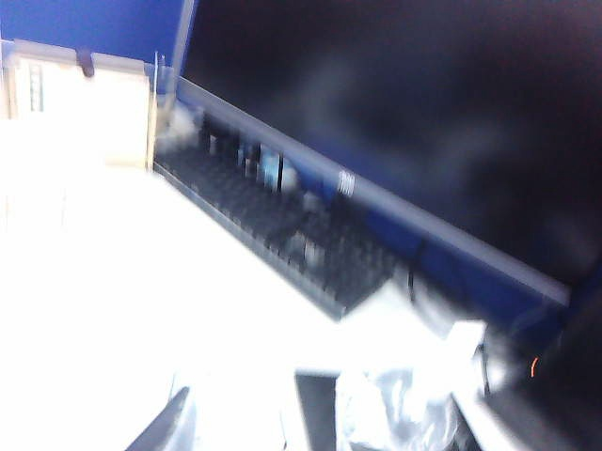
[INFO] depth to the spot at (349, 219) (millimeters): 696
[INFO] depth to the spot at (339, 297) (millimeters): 532
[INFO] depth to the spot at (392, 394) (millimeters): 365
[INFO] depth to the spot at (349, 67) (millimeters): 545
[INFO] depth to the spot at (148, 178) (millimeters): 681
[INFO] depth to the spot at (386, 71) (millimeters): 528
